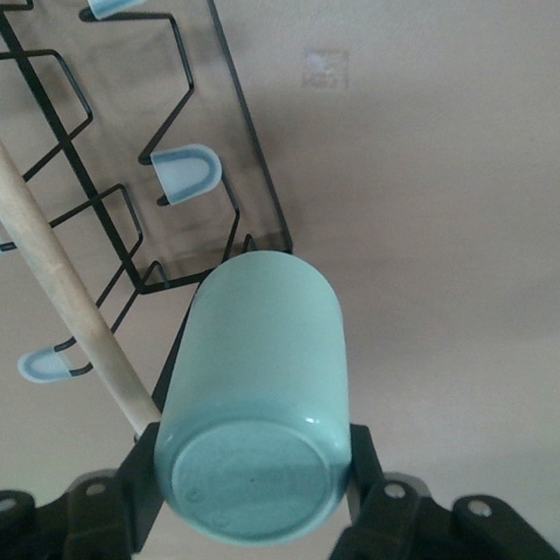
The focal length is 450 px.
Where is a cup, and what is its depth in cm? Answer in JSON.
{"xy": [260, 398], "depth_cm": 12.1}
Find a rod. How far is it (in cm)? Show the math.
Pixel: (20, 223)
Edges: (6, 230), (40, 210)
Size in pixels = √((40 − 6)² + (230 − 210)²) = 39 px
Physical size ≈ 1.3 cm
Depth = focal length × physical size ÷ size in pixels = 450 × 1.3 ÷ 39 = 15.0 cm
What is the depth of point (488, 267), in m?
0.360
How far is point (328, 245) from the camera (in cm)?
35.3
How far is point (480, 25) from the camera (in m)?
0.277
